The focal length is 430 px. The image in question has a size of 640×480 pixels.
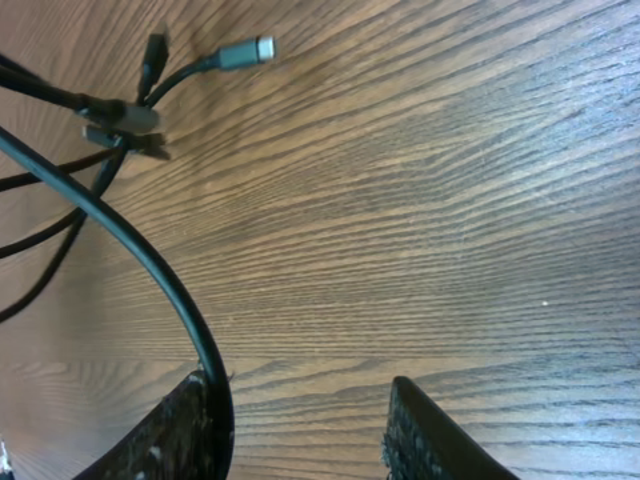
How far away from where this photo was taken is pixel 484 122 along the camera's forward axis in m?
0.171

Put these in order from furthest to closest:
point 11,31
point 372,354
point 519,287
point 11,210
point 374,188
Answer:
1. point 11,210
2. point 11,31
3. point 372,354
4. point 374,188
5. point 519,287

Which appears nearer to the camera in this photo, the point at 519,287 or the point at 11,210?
the point at 519,287

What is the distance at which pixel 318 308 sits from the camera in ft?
0.799

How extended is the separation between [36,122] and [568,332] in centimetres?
48.0

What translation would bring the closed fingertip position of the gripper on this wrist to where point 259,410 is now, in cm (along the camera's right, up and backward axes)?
(-3.9, -8.2, -20.0)

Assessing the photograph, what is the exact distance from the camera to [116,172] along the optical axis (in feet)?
1.125

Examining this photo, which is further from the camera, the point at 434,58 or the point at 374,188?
the point at 374,188

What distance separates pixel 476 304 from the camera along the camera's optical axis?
0.187 metres

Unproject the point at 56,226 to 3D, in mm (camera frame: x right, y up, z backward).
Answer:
(-267, 14, -431)

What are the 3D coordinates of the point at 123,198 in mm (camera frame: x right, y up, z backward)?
(-160, 34, -348)

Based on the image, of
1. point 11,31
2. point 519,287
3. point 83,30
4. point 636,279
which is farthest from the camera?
point 11,31

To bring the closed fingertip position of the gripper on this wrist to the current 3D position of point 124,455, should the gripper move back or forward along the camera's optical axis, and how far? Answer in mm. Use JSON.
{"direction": "back", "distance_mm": 35}

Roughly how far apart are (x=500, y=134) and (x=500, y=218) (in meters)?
0.033

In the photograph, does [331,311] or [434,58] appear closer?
[434,58]

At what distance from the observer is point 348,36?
19.8 centimetres

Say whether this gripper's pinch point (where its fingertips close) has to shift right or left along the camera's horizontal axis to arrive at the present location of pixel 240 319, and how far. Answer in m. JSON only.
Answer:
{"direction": "left", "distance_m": 0.051}

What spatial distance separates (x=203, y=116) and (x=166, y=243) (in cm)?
10.5

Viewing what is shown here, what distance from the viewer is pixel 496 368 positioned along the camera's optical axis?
18.8 cm

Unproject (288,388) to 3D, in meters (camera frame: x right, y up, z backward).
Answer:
(-0.020, -0.094, -0.272)

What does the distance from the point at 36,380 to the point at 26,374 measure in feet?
0.131

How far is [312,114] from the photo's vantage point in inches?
8.62

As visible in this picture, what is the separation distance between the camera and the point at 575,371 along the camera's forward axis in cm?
16.9

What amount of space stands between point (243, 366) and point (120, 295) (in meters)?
0.160

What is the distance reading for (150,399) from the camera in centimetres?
39.2

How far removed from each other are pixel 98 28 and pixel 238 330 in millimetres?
250

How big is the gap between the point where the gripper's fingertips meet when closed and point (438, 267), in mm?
116
